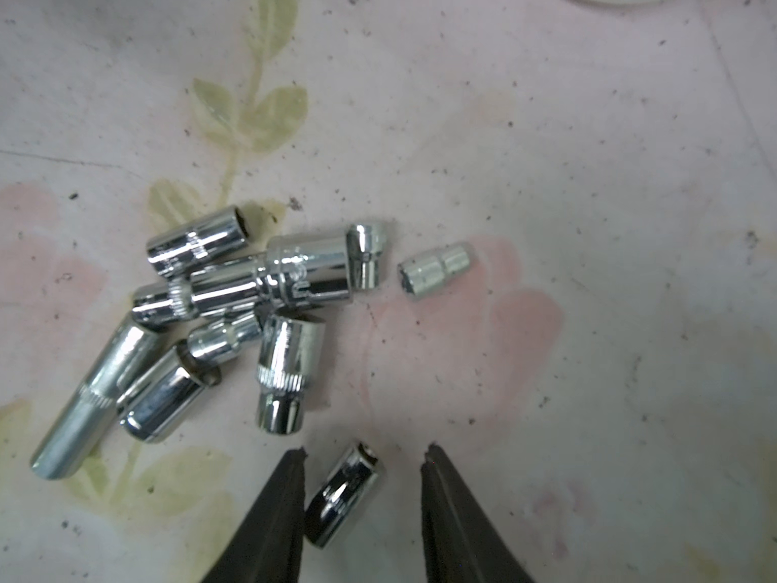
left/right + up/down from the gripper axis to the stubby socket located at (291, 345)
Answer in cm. left: 1.8 cm, up: 3.2 cm
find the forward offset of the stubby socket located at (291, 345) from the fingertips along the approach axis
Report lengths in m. about 0.009 m
